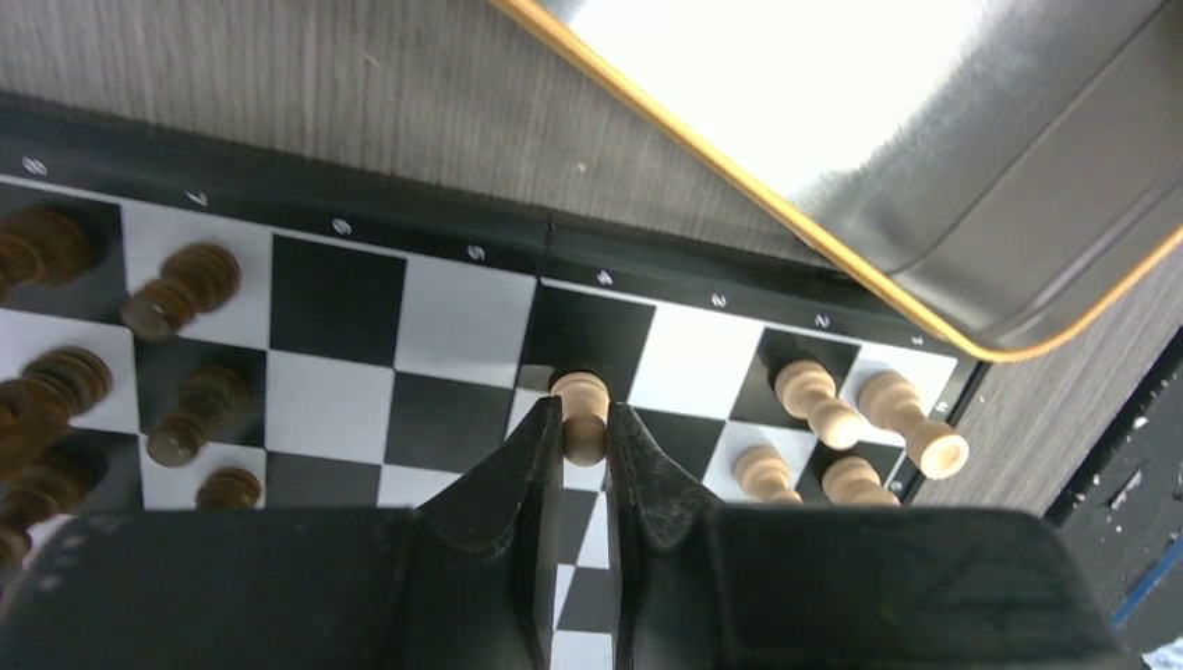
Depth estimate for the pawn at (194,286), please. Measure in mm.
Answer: about 130 mm
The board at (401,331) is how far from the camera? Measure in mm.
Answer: about 156 mm
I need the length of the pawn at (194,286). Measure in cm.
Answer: about 2.7 cm
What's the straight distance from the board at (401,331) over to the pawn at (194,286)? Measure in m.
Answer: about 0.046 m
